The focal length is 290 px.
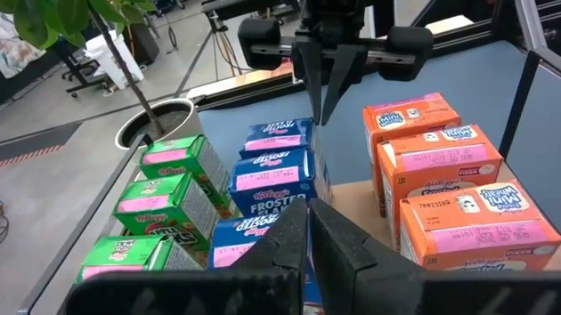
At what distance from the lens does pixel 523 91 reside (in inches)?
10.55

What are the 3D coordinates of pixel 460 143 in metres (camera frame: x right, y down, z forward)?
(0.127, -0.010, 0.202)

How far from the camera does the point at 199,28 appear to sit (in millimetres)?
4788

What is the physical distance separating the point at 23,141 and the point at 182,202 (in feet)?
13.62

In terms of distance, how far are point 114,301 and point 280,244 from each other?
39 mm

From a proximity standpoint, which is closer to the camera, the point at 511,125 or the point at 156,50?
the point at 511,125

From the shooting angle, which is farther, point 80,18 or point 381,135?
point 80,18

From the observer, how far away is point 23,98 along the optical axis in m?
4.62

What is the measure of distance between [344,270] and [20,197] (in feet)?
10.57

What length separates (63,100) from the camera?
394.7cm

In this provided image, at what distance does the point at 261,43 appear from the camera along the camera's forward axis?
0.995 ft

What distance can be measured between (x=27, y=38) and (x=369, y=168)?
0.42 meters

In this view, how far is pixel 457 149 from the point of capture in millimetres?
199

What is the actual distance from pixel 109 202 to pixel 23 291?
6.648 feet

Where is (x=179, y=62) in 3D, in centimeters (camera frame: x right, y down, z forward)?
(-133.0, -124.8, 379.6)

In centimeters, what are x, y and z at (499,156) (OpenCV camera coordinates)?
(14.7, -0.1, 19.1)

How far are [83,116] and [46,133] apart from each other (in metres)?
0.42

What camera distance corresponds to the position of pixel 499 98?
461mm

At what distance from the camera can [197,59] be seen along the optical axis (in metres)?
3.67

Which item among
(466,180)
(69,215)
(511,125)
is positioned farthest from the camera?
(69,215)

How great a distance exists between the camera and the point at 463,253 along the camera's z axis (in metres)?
0.16

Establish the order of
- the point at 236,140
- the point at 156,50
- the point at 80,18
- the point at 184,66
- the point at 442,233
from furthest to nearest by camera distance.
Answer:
1. the point at 156,50
2. the point at 184,66
3. the point at 236,140
4. the point at 80,18
5. the point at 442,233

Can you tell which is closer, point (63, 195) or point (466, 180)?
point (466, 180)
